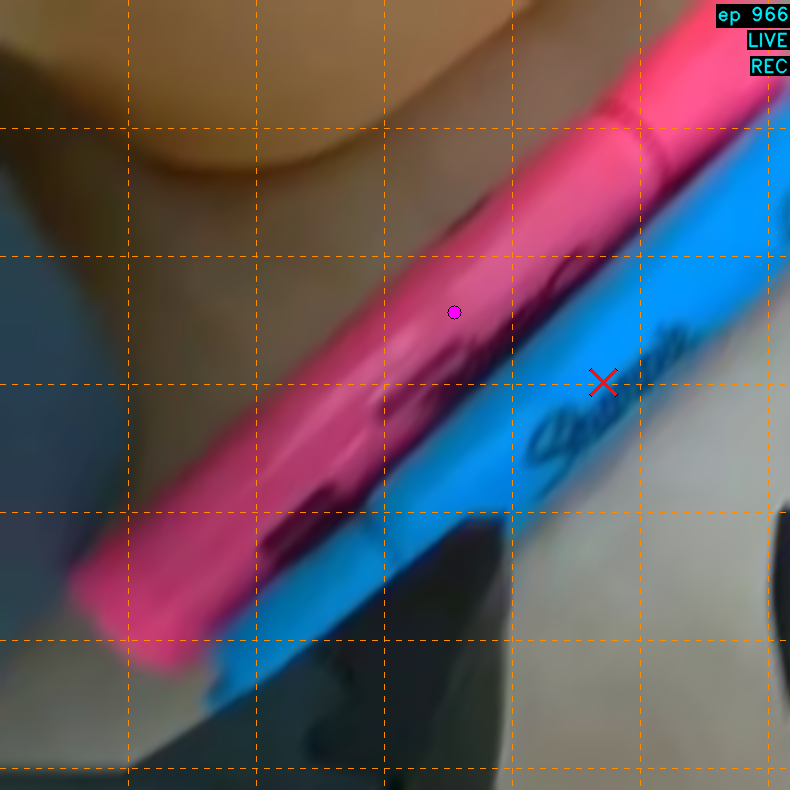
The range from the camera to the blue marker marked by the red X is 14 cm.
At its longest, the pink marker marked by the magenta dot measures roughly 12 cm.
